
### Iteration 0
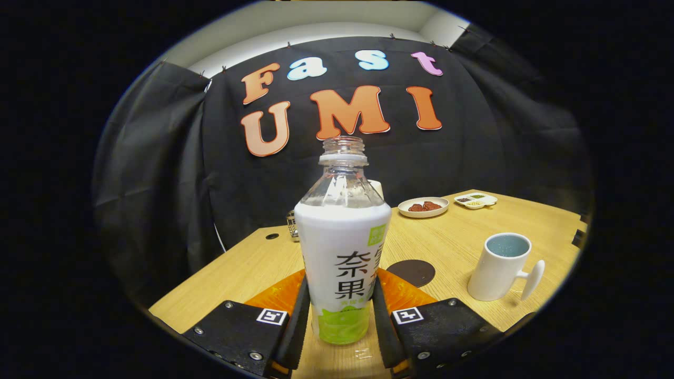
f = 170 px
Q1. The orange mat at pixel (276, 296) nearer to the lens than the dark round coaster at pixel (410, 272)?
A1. yes

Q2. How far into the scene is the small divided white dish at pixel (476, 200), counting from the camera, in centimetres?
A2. 53.0


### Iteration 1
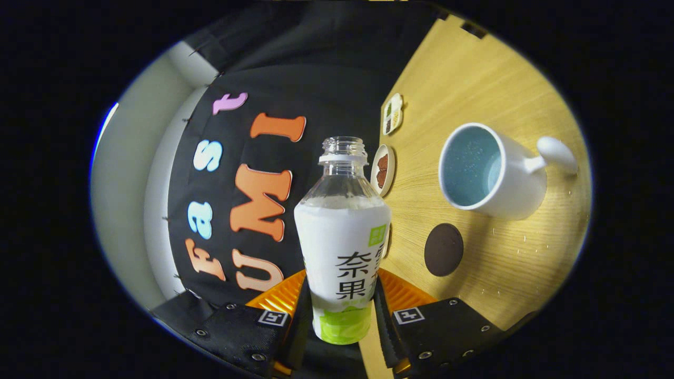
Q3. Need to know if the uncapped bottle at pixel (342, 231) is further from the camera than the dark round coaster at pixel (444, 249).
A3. no

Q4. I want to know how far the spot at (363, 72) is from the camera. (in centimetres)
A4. 80.9

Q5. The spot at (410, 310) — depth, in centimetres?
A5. 6.5


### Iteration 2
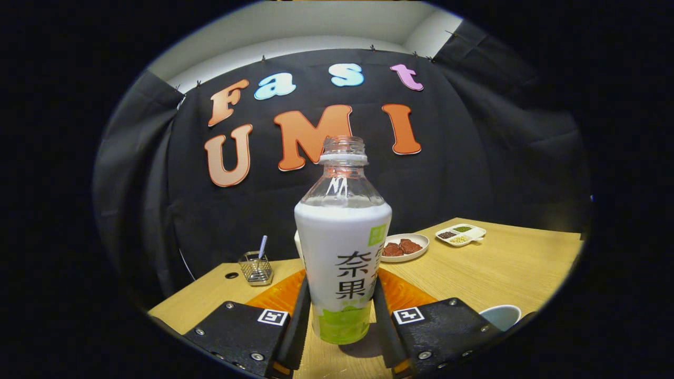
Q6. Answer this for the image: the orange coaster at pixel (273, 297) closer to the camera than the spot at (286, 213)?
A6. yes

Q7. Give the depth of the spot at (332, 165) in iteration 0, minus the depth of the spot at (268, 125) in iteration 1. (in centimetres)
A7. -66.6

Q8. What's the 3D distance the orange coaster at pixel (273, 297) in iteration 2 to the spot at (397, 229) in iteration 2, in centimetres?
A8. 69.6


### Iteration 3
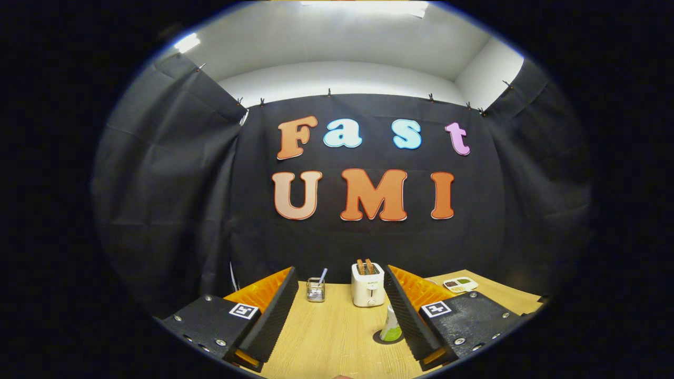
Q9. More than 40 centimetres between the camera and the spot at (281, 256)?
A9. yes

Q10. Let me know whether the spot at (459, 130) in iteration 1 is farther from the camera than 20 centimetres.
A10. no

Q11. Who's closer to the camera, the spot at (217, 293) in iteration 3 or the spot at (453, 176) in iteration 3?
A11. spot at (217, 293) in iteration 3

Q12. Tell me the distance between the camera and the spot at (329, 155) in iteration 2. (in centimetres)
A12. 9.5

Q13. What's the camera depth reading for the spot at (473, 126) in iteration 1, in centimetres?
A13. 9.5

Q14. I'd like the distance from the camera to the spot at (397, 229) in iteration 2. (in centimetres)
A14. 71.3

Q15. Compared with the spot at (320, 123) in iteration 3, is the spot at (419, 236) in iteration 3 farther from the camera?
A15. no

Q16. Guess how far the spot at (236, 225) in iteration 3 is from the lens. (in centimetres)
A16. 84.2

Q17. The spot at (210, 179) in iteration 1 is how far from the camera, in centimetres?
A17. 73.3

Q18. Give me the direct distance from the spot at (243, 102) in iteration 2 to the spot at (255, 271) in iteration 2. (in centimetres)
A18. 86.9

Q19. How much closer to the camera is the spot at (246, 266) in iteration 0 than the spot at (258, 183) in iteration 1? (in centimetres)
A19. 35.8

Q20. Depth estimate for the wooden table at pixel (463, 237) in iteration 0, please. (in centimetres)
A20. 33.5

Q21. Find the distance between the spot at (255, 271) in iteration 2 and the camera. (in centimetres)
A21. 38.5

